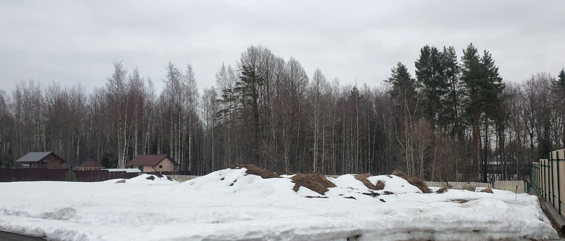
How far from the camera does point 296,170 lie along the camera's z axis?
40312 mm

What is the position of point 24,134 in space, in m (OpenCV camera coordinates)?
(-38.53, 2.04, 55.34)

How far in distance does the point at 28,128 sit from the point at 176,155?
23.4 m

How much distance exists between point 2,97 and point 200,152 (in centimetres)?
3613

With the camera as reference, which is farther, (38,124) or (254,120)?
(38,124)

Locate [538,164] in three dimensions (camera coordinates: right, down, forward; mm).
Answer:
(12725, 2196, 18469)

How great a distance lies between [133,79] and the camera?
2018 inches

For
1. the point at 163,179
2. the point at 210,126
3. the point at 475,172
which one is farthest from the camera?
the point at 210,126

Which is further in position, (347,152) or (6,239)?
(347,152)

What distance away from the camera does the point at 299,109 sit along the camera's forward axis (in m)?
40.7

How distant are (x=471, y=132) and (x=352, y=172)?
14058 mm

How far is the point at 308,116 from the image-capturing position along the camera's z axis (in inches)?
1617

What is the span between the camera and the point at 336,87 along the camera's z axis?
50.2 meters

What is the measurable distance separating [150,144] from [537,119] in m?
49.9

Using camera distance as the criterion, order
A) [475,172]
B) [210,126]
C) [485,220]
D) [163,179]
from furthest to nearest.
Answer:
[210,126] > [475,172] > [163,179] > [485,220]

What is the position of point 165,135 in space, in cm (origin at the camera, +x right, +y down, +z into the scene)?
(-1740, 230, 5531)

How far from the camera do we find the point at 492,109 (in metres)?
37.5

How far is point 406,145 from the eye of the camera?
37125mm

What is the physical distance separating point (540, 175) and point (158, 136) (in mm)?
48296

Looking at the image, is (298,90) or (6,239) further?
(298,90)

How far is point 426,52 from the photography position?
42188mm

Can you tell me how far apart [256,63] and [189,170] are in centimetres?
2085

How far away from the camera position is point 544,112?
4047 centimetres
